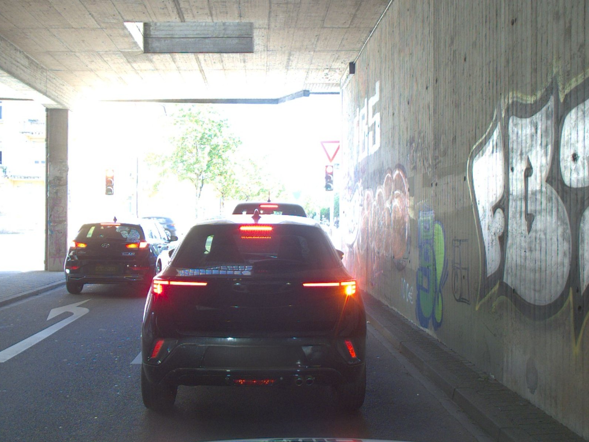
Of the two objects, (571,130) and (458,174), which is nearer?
(571,130)

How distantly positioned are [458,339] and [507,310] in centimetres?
140

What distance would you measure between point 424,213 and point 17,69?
8764 mm

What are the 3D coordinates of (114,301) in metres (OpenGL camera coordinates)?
(-3.26, -1.39, -10.74)

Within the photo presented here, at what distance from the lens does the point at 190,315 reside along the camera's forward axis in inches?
171

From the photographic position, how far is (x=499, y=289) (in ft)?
18.3

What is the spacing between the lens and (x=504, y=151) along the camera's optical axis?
5.56m

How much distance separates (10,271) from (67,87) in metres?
5.06

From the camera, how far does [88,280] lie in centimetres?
1118

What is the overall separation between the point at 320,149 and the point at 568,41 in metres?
15.5

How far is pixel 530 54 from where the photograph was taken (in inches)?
195

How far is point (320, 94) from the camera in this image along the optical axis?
16824 millimetres

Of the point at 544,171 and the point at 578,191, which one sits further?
the point at 544,171

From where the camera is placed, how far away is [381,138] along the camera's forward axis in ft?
35.7

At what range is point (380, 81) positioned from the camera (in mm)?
10938

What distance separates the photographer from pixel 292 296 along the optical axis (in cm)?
425

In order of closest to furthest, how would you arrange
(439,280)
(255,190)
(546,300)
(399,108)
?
(546,300)
(439,280)
(399,108)
(255,190)

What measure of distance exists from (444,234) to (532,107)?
2549 millimetres

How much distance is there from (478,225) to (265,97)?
12.0 meters

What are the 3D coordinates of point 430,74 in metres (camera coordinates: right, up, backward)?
(1.77, 1.82, -7.76)

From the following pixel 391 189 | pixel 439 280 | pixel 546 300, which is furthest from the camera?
pixel 391 189

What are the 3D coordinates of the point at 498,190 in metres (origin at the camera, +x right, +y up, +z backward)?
(1.90, 0.27, -5.57)

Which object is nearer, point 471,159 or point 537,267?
point 537,267
